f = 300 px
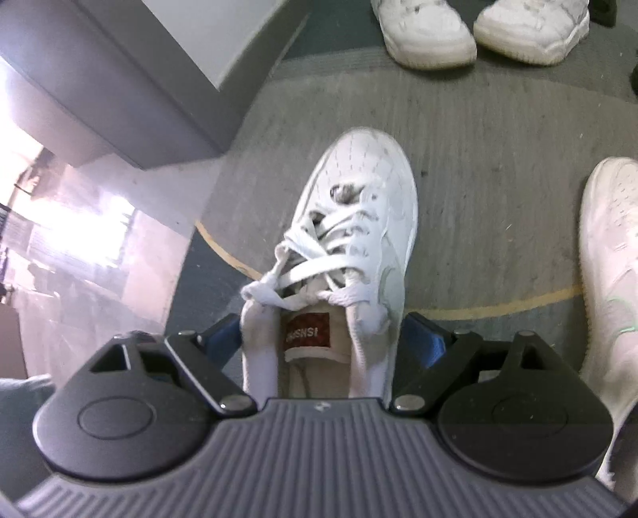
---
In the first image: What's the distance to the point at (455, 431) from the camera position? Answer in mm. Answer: 46 mm.
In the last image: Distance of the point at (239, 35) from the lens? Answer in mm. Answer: 353 mm.
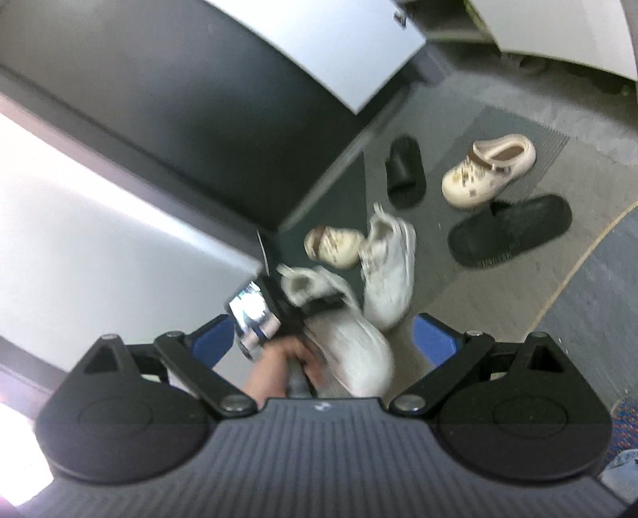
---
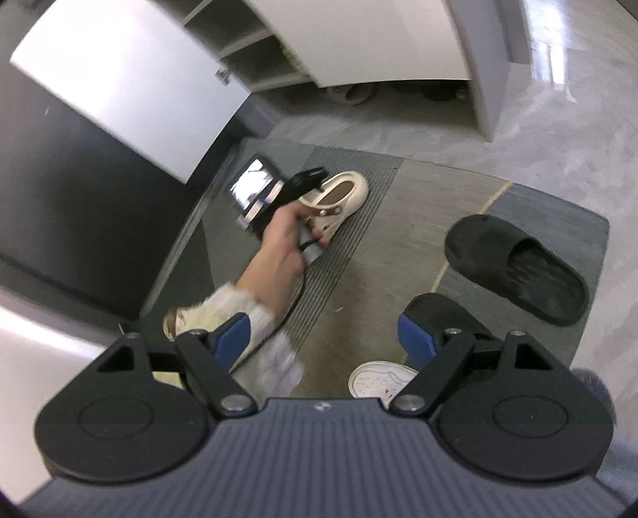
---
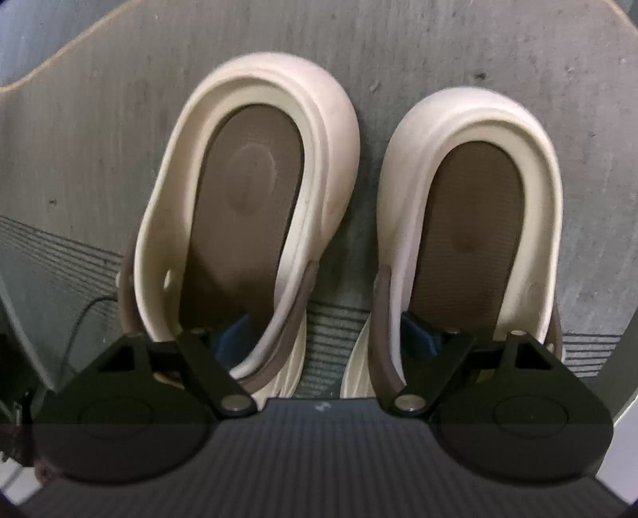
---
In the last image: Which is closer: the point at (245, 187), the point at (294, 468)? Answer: The point at (294, 468).
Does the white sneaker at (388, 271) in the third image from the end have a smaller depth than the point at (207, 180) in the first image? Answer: Nope.
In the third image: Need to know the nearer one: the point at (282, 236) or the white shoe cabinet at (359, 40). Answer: The point at (282, 236).
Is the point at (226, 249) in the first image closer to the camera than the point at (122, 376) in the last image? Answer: Nope.
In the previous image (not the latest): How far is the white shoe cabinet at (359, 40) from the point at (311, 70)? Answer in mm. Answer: 182 mm.
